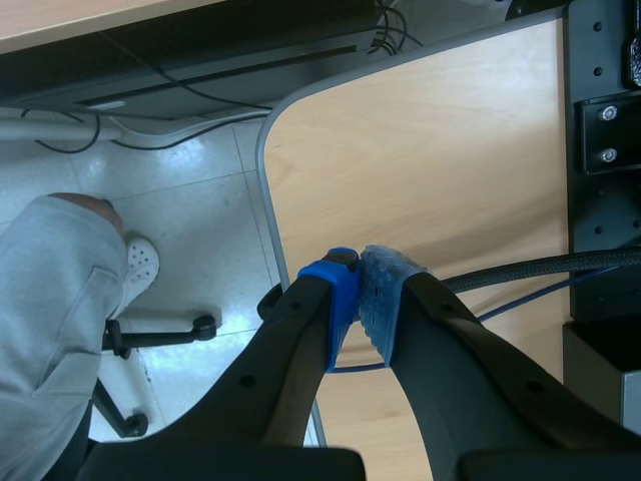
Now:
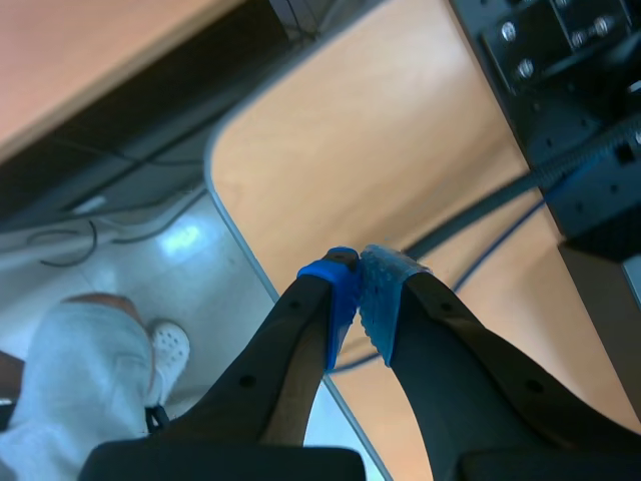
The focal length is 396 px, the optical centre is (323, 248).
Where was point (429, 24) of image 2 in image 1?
[534, 73]
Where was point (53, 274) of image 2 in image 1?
[41, 152]
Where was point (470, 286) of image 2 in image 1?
hidden
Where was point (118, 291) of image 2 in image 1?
[103, 192]
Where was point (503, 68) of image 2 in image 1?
[587, 144]
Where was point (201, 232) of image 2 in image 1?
[206, 163]
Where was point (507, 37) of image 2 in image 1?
[605, 117]
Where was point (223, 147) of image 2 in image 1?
[287, 121]
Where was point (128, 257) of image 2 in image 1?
[124, 161]
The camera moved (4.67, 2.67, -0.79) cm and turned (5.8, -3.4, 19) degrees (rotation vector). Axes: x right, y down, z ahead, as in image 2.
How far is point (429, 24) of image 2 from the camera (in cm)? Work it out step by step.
Same point in image 1: (534, 73)
Lens distortion: small
Without the rotation = (534, 73) rotated by (-5.8, 3.4, -19) degrees = (492, 53)
Disparity in x = 492 - 429 = 63 px
Pixels from centre = 492 - 323 = 169 px
Depth = (focal length * move right - pixels from centre * move ahead) / disparity = (396 * 4.67 - 169 * (-0.79)) / 63 = (1849.32 - (-133.51)) / 63 = 1982.83 / 63 = 31.5 cm
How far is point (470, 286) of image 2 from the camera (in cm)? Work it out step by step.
Same point in image 1: hidden, so can't triangulate
Estimated depth: about 34.2 cm
